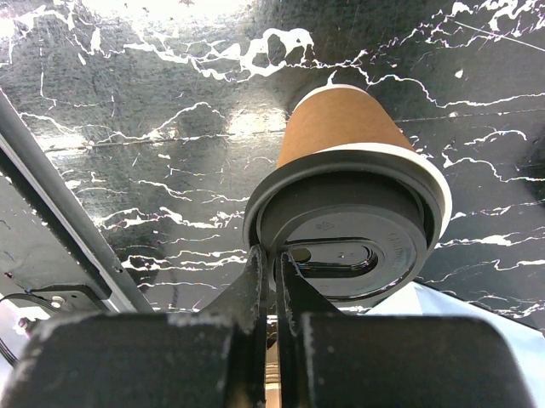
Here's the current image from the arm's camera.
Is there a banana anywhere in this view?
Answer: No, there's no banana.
Please compute the straight-line distance between the tan paper cup at pixel (336, 127) and the black lid at pixel (349, 230). (Unit: centimeters)
Answer: About 4.5 centimetres.
What is the distance between the surface at (407, 246) and the surface at (123, 102), measured point to point in centimeters?
Answer: They're about 19.5 centimetres apart.
What's the range from the camera to the tan paper cup at pixel (336, 127) in centimeters?
Answer: 14.3 centimetres, roughly.
Is the surface at (123, 102) or is the black lid at pixel (349, 230) the farther one from the camera?
Answer: The surface at (123, 102) is further.
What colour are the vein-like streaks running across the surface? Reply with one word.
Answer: White
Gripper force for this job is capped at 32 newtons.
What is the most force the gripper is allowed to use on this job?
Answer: The gripper may use at most 32 newtons.
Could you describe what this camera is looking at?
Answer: A brown paper cup with a black lid lies tipped over on a dark, marble-patterned surface with white veins. Black gripper fingers reach in from the bottom of the view and meet the edge of the lid. A metal-edged object runs along the left side, and something pale shows at the lower right.
